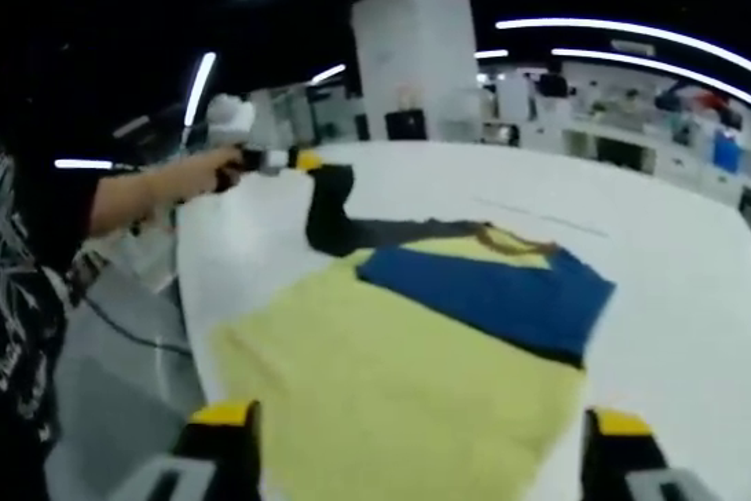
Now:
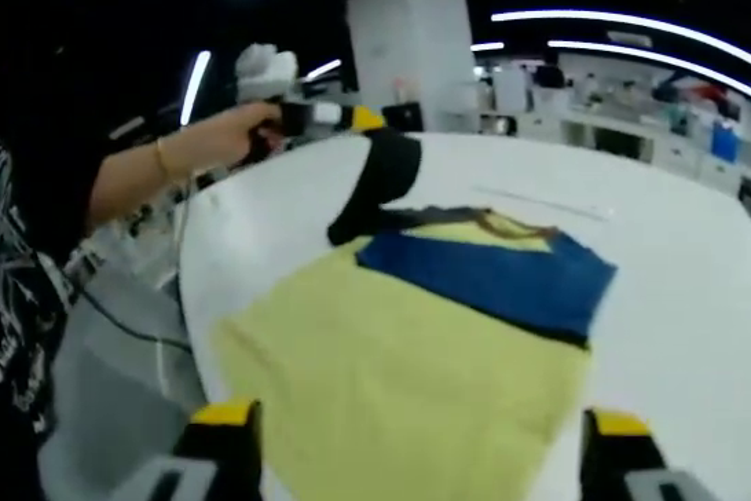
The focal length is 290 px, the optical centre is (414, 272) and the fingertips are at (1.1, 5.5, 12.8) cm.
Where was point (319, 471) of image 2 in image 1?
[316, 479]
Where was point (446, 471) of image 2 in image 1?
[439, 484]
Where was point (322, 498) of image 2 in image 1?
out of view
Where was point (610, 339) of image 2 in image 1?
[605, 358]
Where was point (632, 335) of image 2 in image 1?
[628, 353]
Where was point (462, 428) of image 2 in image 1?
[456, 444]
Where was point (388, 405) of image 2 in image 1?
[384, 418]
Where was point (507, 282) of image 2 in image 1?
[505, 299]
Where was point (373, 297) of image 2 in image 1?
[372, 311]
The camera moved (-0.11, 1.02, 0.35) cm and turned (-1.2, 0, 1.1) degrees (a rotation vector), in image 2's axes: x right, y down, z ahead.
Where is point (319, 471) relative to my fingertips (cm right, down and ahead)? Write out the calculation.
In image 1: (316, 479)
Lens distortion: too large to triangulate
Estimated depth ≈ 16.5 cm
Right of the camera ≈ -6.9 cm
Down from the camera ≈ 14.3 cm
From the fingertips = (right, down, depth) − fingertips = (-6.9, 14.3, 16.5) − (1.1, 5.5, 12.8) = (-8.0, 8.8, 3.7) cm
Between the fingers? no
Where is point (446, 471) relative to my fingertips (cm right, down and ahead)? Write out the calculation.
In image 1: (439, 484)
Lens distortion: too large to triangulate
Estimated depth ≈ 15.9 cm
Right of the camera ≈ 2.1 cm
Down from the camera ≈ 13.2 cm
From the fingertips = (right, down, depth) − fingertips = (2.1, 13.2, 15.9) − (1.1, 5.5, 12.8) = (1.0, 7.7, 3.1) cm
Between the fingers? no
